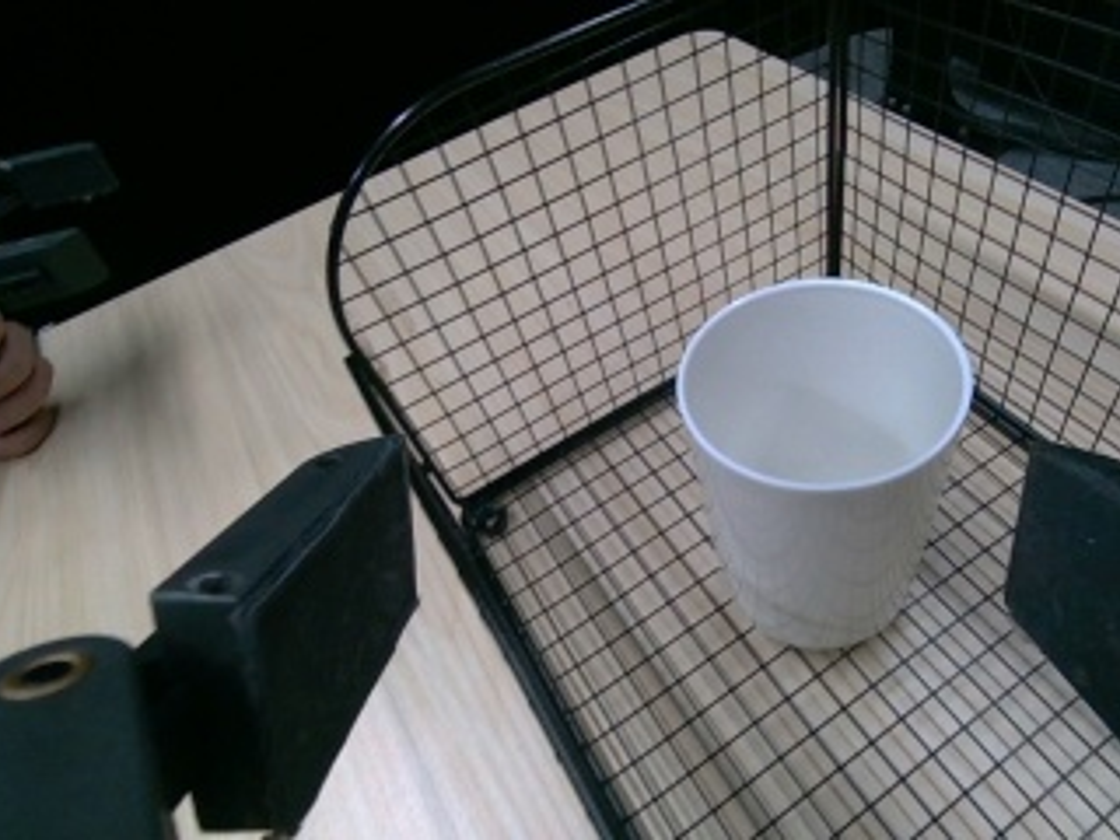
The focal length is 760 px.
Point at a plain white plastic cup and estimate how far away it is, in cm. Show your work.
Position in the image: (824, 369)
Edges: (751, 618), (857, 280)
Apparent size = sqrt((857 - 751)^2 + (618 - 280)^2) = 354 px
Physical size: about 11.0 cm
Depth = focal length * physical size / apparent size = 760 * 11.0 / 354 = 23.6 cm
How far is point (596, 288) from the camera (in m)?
0.41
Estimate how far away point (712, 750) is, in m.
0.24
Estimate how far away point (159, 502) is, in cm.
35.7
